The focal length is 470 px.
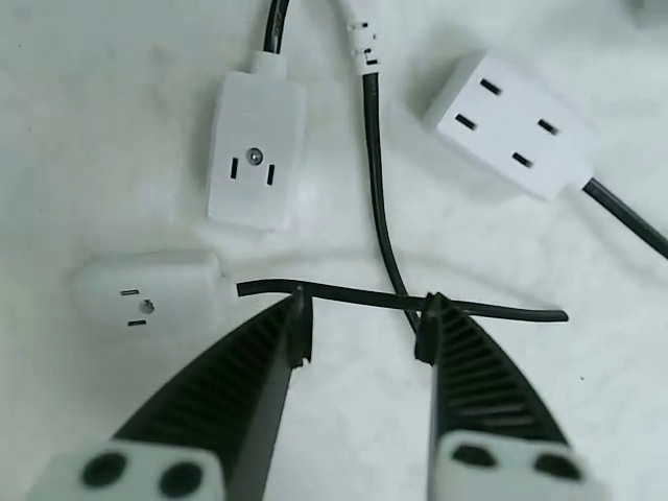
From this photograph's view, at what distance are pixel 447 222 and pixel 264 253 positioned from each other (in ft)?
0.232

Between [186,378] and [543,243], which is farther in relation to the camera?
[543,243]

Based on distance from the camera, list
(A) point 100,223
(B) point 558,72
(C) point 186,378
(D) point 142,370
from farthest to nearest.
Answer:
(D) point 142,370
(A) point 100,223
(B) point 558,72
(C) point 186,378

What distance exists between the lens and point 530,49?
0.516 ft

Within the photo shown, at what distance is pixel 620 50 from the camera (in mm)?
156

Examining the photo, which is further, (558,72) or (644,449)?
(644,449)

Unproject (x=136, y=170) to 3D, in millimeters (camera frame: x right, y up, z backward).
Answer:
(-71, 27, -177)

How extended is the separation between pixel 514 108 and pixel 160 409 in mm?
126

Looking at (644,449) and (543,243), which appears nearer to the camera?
(543,243)

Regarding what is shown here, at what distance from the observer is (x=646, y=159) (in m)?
0.166

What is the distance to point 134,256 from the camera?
18.3 centimetres

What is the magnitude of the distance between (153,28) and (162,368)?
0.135 m

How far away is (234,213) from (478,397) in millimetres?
98

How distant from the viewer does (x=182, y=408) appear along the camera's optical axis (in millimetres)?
90

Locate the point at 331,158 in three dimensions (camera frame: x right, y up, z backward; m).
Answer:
(0.001, 0.031, -0.171)

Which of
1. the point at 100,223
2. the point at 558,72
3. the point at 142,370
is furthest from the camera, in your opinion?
the point at 142,370

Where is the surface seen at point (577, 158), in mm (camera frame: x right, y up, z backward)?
(78, 27, -149)

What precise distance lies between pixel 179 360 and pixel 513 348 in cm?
14.0

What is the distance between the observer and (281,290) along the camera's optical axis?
0.599ft

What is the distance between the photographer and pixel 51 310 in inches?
7.84

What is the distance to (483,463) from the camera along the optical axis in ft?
0.243

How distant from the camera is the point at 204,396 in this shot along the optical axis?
0.093m

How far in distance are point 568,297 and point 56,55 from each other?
20.8cm
